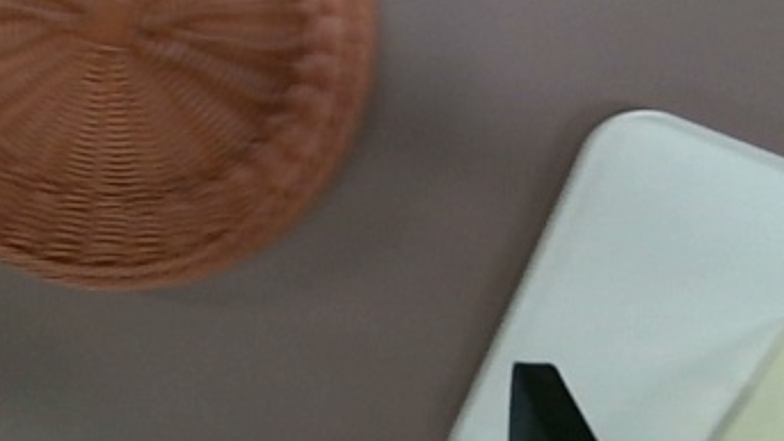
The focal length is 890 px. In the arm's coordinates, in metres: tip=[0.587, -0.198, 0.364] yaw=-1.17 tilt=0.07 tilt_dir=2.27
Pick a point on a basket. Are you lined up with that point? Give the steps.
Basket: at (99, 10)
Where the gripper would land: (334, 80)
Gap right in the image ≈ -0.137 m
Gap up in the image ≈ 0.033 m
Image right, in the arm's axes = (cos(yaw), sin(yaw)) = (cos(-1.17), sin(-1.17)) = (0.390, -0.921)
Image up, in the arm's axes = (-sin(yaw), cos(yaw)) = (0.921, 0.390)
Move = gap right * image right + gap up * image up = -0.137 * (0.390, -0.921) + 0.033 * (0.921, 0.390) = (-0.023, 0.139) m
New position = tip + move = (0.587, -0.198) + (-0.023, 0.139) = (0.564, -0.059) m
Distance to move = sqrt((-0.023)^2 + 0.139^2) = 0.141 m
Lined up (within 0.02 m)? 0.141 >= 0.02, so no
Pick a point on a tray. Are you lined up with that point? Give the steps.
Tray: at (661, 261)
Where the gripper would land: (334, 80)
Gap right in the image ≈ 0.194 m
Gap up in the image ≈ -0.120 m
Image right, in the arm's axes = (cos(yaw), sin(yaw)) = (cos(-1.17), sin(-1.17)) = (0.390, -0.921)
Image up, in the arm's axes = (-sin(yaw), cos(yaw)) = (0.921, 0.390)
Move = gap right * image right + gap up * image up = 0.194 * (0.390, -0.921) + (-0.120) * (0.921, 0.390) = (-0.035, -0.225) m
New position = tip + move = (0.587, -0.198) + (-0.035, -0.225) = (0.552, -0.423) m
Distance to move = sqrt((-0.035)^2 + (-0.225)^2) = 0.228 m
Lined up (within 0.02 m)? 0.228 >= 0.02, so no
